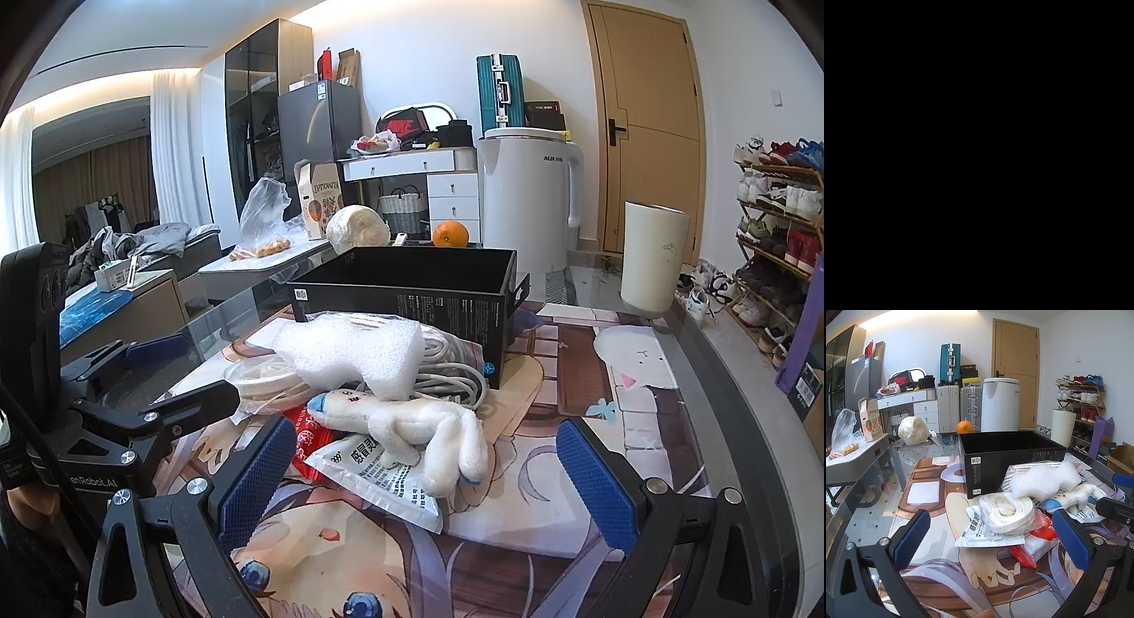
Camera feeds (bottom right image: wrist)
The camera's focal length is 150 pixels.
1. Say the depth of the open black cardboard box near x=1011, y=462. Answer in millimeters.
208
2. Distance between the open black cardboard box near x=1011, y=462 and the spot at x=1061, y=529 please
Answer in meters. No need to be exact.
0.13
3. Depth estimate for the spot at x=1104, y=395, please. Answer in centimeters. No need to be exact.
106
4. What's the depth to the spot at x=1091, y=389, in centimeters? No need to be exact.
108
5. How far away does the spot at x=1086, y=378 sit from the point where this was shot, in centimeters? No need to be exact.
111
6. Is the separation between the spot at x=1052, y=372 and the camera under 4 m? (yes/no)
Yes
